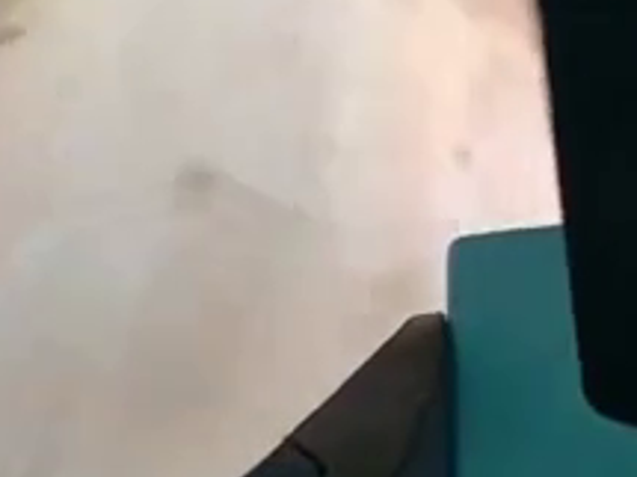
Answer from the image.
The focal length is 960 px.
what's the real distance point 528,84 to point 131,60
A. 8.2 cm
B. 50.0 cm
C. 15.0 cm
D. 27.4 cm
C.
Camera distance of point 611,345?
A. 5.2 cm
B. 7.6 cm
B.
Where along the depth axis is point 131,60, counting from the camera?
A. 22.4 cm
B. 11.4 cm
A.
